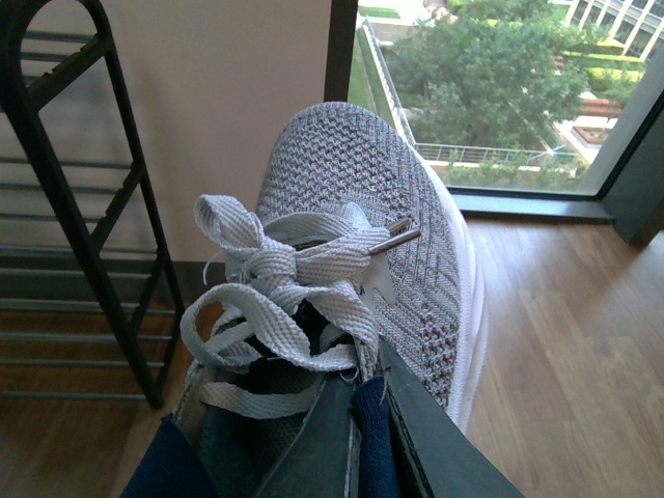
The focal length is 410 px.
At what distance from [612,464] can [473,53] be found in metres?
0.832

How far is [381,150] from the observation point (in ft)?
0.500

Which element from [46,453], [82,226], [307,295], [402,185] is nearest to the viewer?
[307,295]

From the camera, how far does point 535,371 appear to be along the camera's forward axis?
842 millimetres

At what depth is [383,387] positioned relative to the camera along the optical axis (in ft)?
0.253

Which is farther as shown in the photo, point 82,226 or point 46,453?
point 46,453

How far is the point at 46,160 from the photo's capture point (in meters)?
0.363

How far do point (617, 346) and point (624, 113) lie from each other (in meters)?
0.561

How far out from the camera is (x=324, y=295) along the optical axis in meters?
0.087

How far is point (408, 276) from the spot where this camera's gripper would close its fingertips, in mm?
27

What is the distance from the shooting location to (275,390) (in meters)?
0.100

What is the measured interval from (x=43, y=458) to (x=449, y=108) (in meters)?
1.025

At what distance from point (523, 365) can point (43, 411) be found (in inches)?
35.63

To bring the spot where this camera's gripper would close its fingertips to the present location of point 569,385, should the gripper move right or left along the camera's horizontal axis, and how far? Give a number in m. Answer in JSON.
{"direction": "right", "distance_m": 0.471}

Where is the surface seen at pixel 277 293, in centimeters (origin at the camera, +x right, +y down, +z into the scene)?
(-1.2, 0.8, 8.8)

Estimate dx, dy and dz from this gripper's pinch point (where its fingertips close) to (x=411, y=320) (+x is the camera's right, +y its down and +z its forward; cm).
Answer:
(1.4, -0.5, 1.1)

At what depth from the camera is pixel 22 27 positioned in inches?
12.70

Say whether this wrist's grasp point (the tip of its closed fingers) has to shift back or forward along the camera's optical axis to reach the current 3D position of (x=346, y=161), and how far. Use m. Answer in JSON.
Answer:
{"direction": "forward", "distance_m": 0.051}

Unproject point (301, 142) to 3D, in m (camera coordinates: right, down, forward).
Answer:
(-0.012, -0.044, 0.162)

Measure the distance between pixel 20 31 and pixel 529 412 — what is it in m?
0.900

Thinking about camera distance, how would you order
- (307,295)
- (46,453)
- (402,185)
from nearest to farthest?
(307,295) → (402,185) → (46,453)

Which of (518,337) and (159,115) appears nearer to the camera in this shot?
(159,115)

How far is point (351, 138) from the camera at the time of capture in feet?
0.513

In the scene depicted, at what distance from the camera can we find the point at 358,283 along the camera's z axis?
98mm

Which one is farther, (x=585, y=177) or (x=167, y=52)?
(x=585, y=177)

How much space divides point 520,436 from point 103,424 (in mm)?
732

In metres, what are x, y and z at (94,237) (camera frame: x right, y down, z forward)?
(-0.262, -0.019, 0.453)
